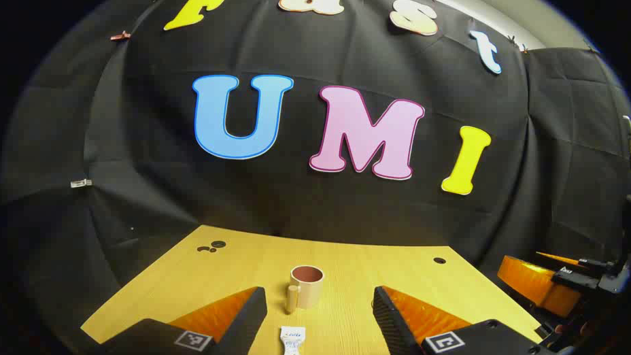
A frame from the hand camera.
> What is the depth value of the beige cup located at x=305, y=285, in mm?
About 416 mm.
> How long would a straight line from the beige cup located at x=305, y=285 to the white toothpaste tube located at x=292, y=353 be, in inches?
About 7.0 in.
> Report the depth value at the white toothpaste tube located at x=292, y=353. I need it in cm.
About 26.2 cm.
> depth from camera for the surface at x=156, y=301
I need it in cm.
About 32.4 cm.
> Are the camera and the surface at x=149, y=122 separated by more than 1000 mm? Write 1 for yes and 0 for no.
0
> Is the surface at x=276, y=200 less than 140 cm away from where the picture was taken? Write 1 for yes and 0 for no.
1
